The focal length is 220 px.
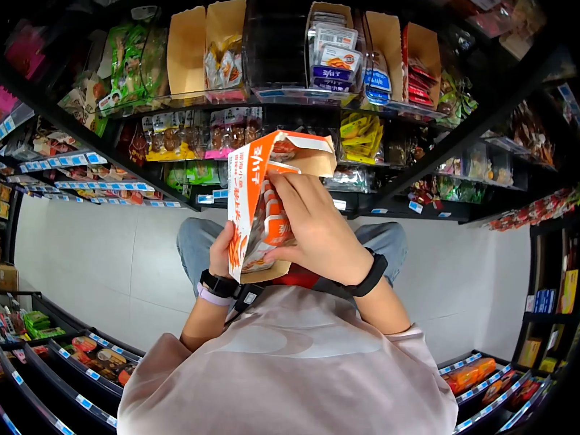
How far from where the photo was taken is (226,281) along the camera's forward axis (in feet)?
1.11

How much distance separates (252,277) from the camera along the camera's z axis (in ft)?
1.04

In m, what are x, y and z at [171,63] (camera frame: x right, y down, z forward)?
(-0.232, -0.313, 0.321)

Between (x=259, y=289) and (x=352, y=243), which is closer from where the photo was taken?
(x=352, y=243)

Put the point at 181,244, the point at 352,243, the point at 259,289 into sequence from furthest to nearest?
the point at 181,244 > the point at 259,289 > the point at 352,243

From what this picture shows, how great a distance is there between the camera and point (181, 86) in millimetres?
379

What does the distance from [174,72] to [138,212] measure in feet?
3.13

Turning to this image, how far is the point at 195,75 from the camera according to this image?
0.41 m

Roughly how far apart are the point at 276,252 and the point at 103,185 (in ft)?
2.81

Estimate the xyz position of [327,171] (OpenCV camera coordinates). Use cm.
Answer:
(4.7, -5.6, 26.9)

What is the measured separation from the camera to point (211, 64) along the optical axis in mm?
329

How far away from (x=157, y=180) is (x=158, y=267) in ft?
2.74

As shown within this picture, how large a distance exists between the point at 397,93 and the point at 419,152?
32.7 centimetres

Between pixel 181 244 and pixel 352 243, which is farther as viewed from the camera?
pixel 181 244

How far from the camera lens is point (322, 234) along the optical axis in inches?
9.01

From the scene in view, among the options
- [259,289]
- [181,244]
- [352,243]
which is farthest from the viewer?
[181,244]

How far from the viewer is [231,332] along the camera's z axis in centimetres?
24.0

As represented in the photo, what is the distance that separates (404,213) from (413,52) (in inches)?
31.83

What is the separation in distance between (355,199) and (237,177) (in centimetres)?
81.1

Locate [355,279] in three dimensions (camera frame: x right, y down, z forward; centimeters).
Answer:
(7.5, 7.0, 24.1)

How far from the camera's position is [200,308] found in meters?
0.33

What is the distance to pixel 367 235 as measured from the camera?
0.67m
